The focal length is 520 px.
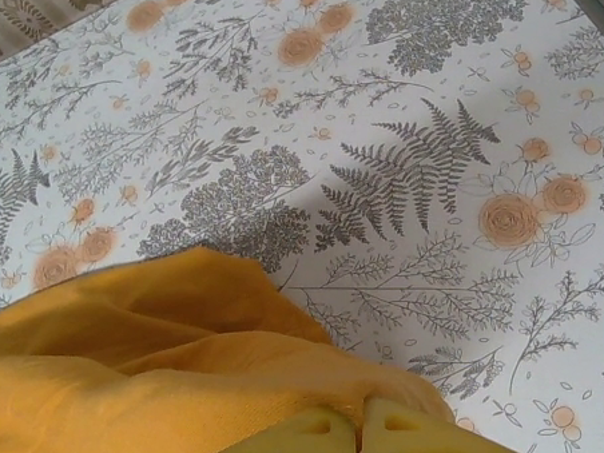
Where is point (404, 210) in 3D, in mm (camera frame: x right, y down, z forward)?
(74, -12, 374)

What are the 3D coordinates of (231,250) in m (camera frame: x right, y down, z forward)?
(-0.053, 0.018, 0.407)

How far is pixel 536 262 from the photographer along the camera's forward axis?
331 mm

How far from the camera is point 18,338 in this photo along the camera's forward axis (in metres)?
0.392

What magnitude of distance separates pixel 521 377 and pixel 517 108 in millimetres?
193

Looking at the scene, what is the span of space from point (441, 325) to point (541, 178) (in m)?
0.125

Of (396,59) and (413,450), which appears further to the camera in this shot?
(396,59)

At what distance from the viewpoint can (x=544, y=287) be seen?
0.324 meters

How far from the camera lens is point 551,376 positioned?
1.000 feet

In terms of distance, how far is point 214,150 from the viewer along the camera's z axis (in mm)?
447

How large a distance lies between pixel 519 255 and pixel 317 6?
0.945 ft

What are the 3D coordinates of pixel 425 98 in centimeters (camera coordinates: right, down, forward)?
(9.7, -10.1, 40.1)

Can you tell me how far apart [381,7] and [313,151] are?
0.483 ft

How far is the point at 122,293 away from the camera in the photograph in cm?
39.2

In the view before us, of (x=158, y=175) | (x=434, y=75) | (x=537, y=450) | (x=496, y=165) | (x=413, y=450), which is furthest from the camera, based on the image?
(x=158, y=175)

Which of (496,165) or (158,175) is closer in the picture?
(496,165)

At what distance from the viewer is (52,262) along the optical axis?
45.8cm

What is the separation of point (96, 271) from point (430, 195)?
0.275 meters

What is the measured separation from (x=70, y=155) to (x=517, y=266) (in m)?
0.400

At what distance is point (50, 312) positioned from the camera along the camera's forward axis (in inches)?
15.60

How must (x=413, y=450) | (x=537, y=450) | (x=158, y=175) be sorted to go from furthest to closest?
(x=158, y=175), (x=537, y=450), (x=413, y=450)

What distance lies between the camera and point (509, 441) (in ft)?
0.984

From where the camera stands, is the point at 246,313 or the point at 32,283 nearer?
the point at 246,313
